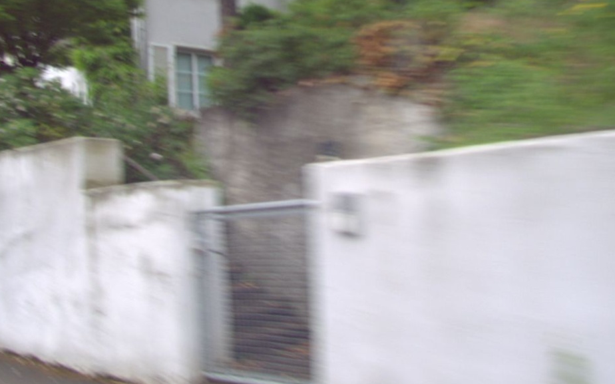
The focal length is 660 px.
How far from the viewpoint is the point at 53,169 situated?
589cm

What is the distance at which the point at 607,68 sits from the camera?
429 cm

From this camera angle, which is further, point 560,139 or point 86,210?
point 86,210

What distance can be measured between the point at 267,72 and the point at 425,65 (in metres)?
1.74

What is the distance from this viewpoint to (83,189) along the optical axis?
5.68m

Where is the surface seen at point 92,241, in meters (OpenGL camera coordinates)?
(-1.78, -0.40, -5.43)

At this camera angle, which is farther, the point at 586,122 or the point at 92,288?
the point at 92,288

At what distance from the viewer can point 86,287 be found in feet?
18.1

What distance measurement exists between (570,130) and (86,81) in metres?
12.4

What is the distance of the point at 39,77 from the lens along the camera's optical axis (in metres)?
7.91

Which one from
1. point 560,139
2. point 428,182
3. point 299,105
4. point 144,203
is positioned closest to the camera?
point 560,139

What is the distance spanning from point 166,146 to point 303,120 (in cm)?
375

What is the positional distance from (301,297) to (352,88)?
6.36ft

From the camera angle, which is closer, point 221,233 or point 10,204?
point 221,233

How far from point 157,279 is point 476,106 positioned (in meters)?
2.60

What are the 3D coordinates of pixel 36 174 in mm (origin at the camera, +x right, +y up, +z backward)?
(-2508, 162, -6075)

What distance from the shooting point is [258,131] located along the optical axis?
22.0 feet

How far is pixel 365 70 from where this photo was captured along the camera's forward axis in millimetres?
6062

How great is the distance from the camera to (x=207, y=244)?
4.92 m

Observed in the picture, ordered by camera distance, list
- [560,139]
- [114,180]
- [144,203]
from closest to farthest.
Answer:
1. [560,139]
2. [144,203]
3. [114,180]

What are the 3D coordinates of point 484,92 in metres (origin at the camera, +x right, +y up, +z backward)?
(1.22, 0.67, -4.66)

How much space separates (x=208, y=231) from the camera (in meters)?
5.03

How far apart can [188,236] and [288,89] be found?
2219 mm
